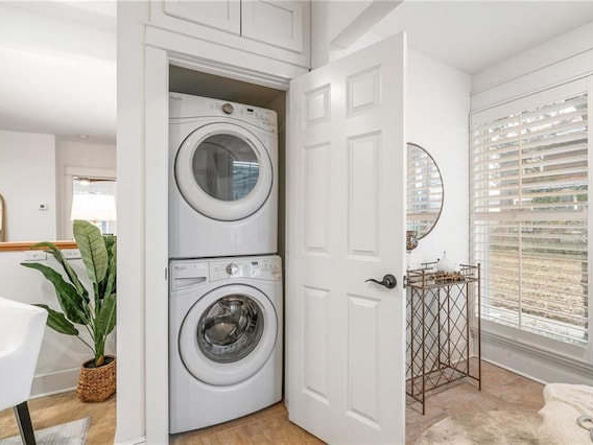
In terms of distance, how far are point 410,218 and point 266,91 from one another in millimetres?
1520

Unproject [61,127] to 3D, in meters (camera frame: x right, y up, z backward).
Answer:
(-2.68, 1.08, -3.70)

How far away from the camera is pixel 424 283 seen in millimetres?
1990

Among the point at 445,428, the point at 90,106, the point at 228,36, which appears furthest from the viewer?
the point at 90,106

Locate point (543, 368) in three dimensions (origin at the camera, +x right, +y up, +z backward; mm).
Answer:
(1850, -1090, -2316)

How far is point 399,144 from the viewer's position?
1408 mm

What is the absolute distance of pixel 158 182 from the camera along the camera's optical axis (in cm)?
162

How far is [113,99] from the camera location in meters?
2.95

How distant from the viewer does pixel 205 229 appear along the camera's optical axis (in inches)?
72.8

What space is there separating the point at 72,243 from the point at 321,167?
189 centimetres

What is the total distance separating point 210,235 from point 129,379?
2.66 ft

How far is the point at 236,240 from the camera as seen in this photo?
194 cm

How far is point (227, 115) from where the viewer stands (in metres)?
1.90

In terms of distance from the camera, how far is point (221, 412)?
1.85m

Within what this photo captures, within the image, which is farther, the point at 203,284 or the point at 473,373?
the point at 473,373

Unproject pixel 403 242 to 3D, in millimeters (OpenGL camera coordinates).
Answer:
(480, -91, -1403)

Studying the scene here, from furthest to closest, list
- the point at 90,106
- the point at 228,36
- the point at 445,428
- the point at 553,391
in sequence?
the point at 90,106
the point at 228,36
the point at 445,428
the point at 553,391

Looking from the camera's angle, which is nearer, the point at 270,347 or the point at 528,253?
the point at 270,347

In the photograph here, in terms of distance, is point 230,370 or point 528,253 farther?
point 528,253

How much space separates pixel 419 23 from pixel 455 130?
0.96 metres

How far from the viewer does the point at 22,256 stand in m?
2.17

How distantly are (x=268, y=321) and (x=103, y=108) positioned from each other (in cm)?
268

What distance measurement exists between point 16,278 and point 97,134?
224cm
